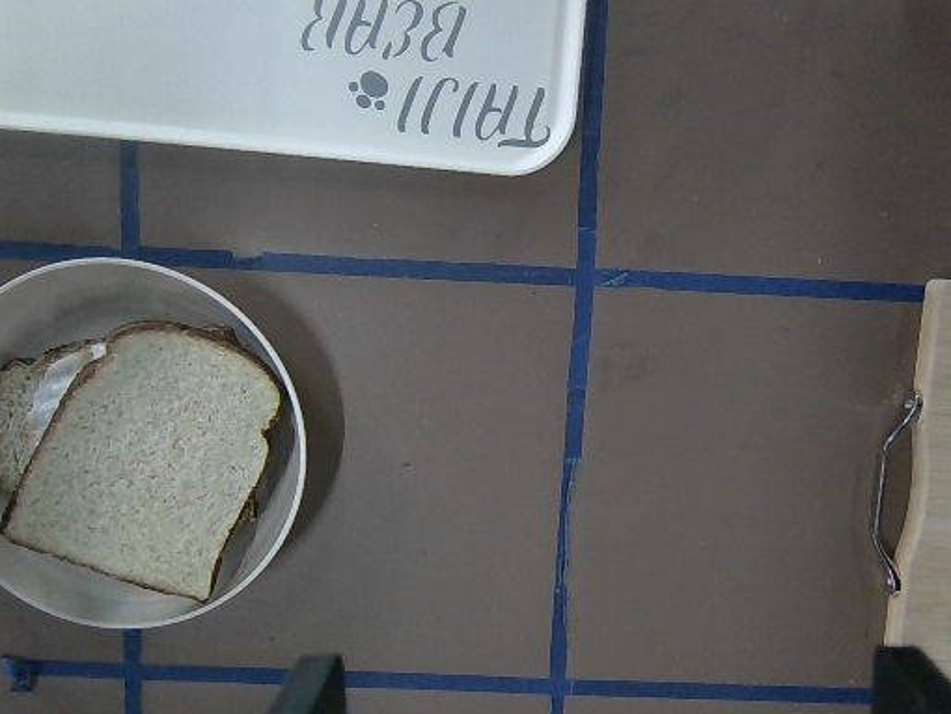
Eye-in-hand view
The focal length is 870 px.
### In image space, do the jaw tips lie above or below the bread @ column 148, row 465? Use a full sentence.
In the picture, the jaw tips are below the bread @ column 148, row 465.

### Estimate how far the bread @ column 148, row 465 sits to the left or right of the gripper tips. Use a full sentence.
To line the gripper up with the bread @ column 148, row 465, it needs to move 21.2 cm left.

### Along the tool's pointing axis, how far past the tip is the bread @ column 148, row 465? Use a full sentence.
To be level with the bread @ column 148, row 465, the gripper must still advance 27.9 cm.

